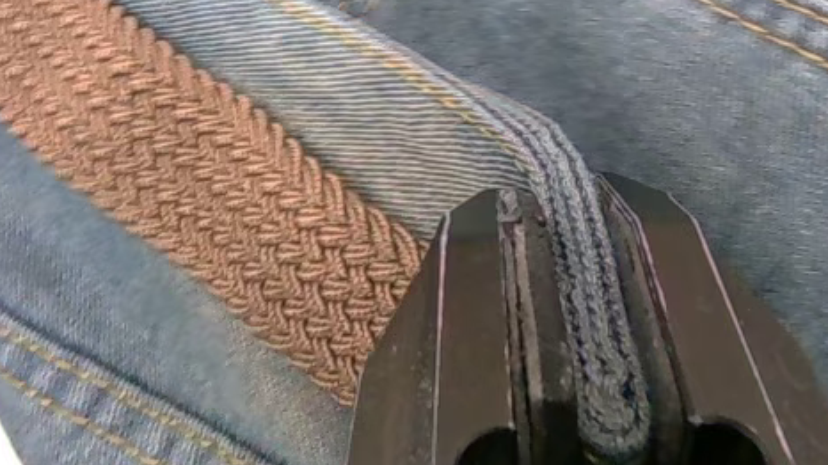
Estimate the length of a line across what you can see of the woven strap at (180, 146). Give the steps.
True size: about 2.8 cm
Opposite edges: (121, 221), (228, 88)
Size in pixels = sqrt((228 - 121)^2 + (221 - 88)^2) = 171 px
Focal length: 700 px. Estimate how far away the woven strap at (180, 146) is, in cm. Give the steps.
Distance = focal length * true size / size in pixels = 700 * 2.8 / 171 = 11.5 cm
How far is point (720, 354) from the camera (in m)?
0.06
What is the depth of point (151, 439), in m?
0.10
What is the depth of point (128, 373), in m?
0.11
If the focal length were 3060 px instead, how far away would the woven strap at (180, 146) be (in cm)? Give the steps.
Distance = focal length * true size / size in pixels = 3060 * 2.8 / 171 = 50.1 cm
